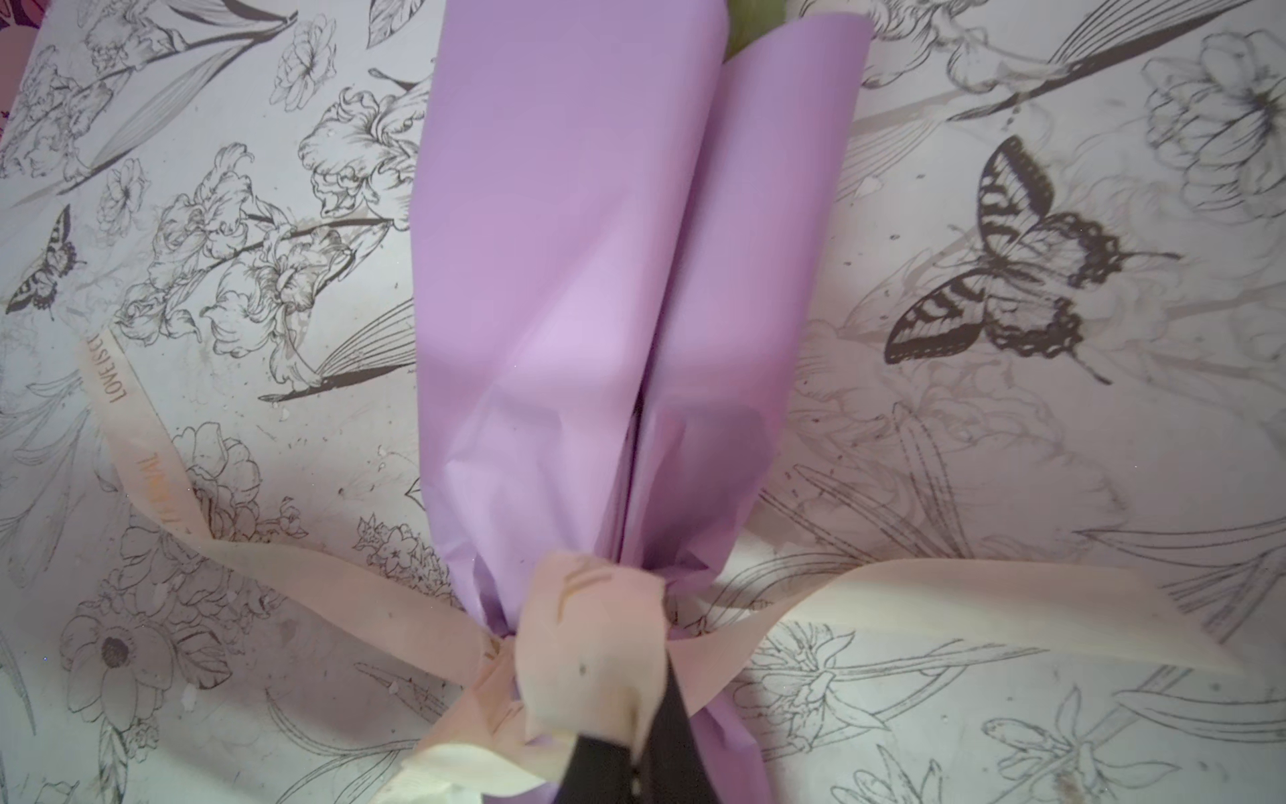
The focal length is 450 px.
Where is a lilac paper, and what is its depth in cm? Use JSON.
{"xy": [578, 107], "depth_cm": 12.5}
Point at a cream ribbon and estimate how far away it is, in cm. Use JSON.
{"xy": [1060, 607], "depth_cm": 14.1}
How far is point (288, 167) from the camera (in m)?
0.284
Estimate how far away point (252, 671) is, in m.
0.227
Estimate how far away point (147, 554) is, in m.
0.262
